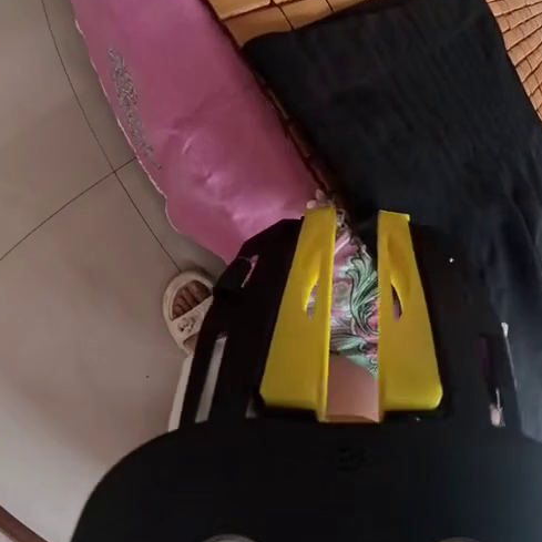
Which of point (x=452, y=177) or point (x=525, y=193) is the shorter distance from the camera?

point (x=452, y=177)

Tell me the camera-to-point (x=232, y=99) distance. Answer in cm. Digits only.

18.5

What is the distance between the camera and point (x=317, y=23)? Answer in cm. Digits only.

17.9

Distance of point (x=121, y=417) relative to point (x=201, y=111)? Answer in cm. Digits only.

79.3

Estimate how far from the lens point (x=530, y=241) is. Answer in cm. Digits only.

25.4

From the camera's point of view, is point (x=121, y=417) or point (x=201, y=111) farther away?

point (x=121, y=417)

